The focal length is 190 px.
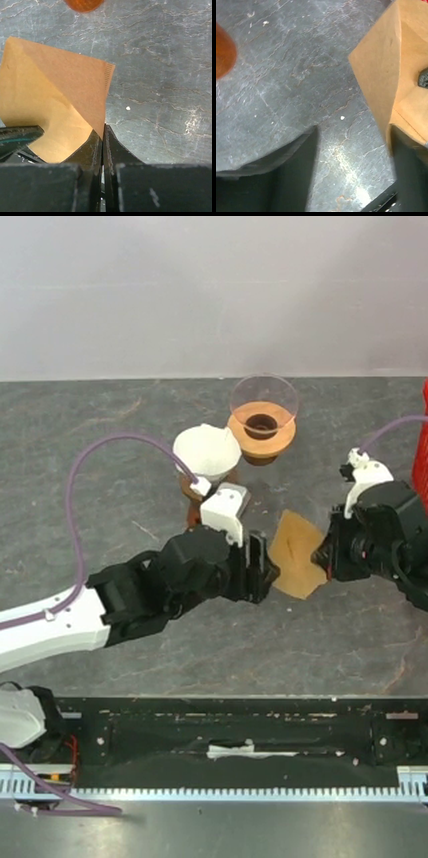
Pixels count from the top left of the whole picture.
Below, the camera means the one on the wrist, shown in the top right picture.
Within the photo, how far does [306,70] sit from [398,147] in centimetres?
25.4

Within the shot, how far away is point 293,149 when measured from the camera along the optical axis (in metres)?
0.10

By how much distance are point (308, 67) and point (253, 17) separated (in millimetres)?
117

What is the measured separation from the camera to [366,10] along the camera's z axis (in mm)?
381

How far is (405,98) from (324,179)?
211mm

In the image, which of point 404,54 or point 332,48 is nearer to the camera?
point 404,54

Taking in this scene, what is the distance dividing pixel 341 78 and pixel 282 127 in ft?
0.43

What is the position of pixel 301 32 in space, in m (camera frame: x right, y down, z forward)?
(-0.034, -0.128, 0.345)

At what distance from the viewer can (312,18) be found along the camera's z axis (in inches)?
13.94

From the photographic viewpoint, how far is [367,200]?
12.41 inches

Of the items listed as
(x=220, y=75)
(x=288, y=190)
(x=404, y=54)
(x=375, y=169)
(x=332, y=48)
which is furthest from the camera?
(x=332, y=48)

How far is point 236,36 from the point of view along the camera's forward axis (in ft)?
1.06

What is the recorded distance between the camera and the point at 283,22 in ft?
1.12

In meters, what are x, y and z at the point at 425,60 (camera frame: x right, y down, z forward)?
(0.082, -0.037, 0.140)

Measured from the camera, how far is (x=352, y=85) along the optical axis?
347 mm

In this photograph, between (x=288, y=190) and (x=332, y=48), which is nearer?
(x=288, y=190)

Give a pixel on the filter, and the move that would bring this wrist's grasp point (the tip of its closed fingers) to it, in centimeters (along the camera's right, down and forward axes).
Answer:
(405, 66), offset (4.1, -5.1, -0.3)

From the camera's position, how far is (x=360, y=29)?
0.37 meters
